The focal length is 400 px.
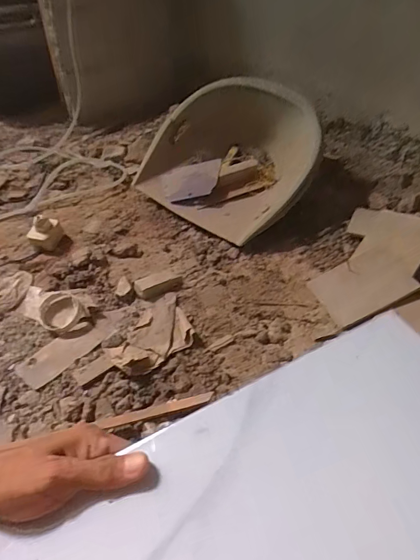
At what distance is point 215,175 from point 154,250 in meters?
0.315

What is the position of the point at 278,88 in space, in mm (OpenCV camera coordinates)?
(196, -547, 1155)

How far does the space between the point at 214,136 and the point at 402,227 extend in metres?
0.586

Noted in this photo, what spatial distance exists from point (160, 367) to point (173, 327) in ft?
0.297

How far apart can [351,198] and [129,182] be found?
632 millimetres

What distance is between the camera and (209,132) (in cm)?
117.5

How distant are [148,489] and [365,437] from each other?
163mm

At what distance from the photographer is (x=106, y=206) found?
3.626 ft

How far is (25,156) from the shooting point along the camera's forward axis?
1.420 metres

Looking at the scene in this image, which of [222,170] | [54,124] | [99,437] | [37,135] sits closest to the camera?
[99,437]

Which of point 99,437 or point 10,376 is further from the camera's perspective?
point 10,376

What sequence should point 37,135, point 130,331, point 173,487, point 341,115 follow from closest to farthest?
point 173,487, point 130,331, point 341,115, point 37,135

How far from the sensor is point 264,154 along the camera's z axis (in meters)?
1.191

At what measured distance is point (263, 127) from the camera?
119.8 cm

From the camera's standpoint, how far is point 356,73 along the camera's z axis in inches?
50.33

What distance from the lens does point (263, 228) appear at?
3.239 feet

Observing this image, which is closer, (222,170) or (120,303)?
(120,303)

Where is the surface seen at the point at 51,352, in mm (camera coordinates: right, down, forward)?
(-280, 128, 712)

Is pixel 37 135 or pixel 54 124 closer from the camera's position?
pixel 37 135

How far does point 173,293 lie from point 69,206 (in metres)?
0.477

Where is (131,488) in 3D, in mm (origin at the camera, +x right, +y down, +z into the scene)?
(-58, 154, 298)

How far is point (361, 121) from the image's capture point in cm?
121.7

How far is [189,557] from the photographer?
26.6 cm
